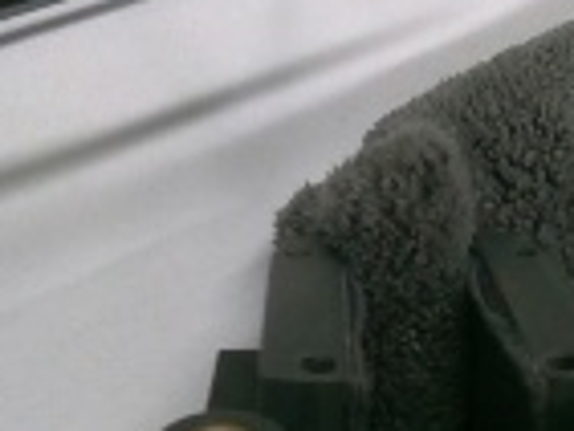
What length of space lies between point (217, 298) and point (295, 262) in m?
0.027

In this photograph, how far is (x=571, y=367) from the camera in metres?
0.073

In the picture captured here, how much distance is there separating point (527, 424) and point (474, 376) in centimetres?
1.3

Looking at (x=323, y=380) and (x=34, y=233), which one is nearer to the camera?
(x=323, y=380)

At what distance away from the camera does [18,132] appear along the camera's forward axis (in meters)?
0.122

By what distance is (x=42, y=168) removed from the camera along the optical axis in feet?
0.394

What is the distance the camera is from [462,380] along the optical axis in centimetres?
8.7

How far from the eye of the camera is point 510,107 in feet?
0.344

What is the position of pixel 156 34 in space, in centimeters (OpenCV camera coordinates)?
(-1.9, -2.7, 13.5)

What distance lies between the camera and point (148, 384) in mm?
109

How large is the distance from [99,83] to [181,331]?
39 millimetres

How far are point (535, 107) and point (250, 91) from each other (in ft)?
0.149

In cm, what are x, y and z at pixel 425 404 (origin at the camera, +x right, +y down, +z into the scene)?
(1.4, 1.9, 8.7)

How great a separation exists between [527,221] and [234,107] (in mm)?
50

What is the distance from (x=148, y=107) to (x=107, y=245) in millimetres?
23

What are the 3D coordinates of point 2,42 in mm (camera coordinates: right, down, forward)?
(-40, -24, 128)

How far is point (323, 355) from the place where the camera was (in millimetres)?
75

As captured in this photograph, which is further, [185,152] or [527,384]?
[185,152]

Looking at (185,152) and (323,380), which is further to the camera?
(185,152)

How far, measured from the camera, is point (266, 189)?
126 millimetres

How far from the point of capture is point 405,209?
0.296 feet
